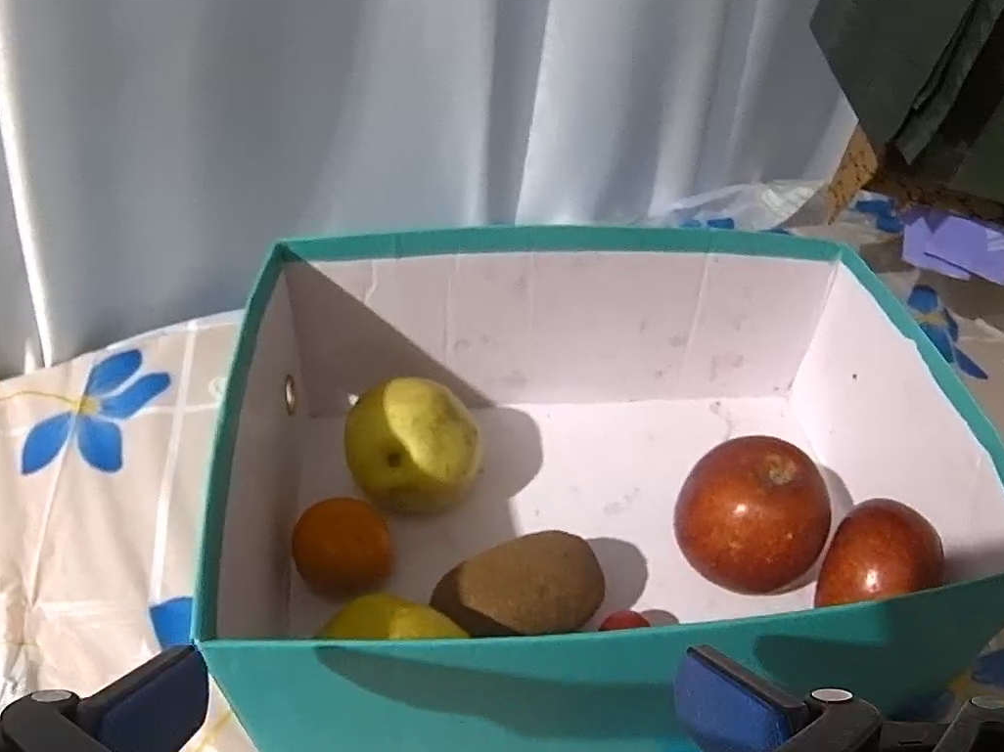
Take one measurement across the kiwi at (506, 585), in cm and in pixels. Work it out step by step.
Actual size: about 6.7 cm
Edges: (434, 590), (605, 579)
Apparent size = sqrt((605 - 434)^2 + (590 - 579)^2) = 171 px
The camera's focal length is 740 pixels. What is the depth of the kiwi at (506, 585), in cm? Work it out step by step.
Depth = focal length * actual size / apparent size = 740 * 6.7 / 171 = 29.0 cm
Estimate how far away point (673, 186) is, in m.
0.53
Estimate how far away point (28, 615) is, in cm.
29.9
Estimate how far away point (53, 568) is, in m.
0.32
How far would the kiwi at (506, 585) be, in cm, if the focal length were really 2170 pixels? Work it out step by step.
Depth = focal length * actual size / apparent size = 2170 * 6.7 / 171 = 85.0 cm
